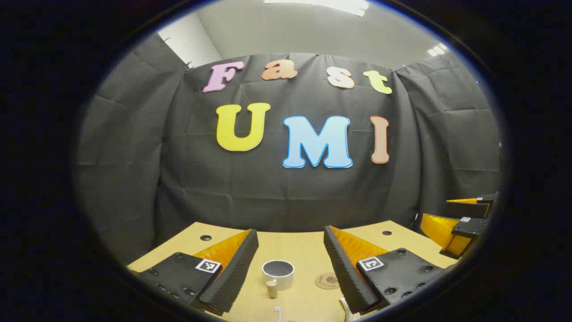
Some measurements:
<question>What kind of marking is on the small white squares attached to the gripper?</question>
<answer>Black-and-white square tag patterns</answer>
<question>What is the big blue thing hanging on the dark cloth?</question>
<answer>It is a letter M.</answer>
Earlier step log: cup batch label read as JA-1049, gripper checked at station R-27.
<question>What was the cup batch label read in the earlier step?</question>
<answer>The cup batch label was JA-1049.</answer>
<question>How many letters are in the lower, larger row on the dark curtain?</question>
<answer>Three</answer>
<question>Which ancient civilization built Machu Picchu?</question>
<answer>The Inca</answer>
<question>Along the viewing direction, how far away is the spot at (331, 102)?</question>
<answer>693 mm</answer>
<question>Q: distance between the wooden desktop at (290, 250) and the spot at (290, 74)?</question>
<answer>1029 mm</answer>
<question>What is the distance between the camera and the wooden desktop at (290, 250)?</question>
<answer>492 mm</answer>
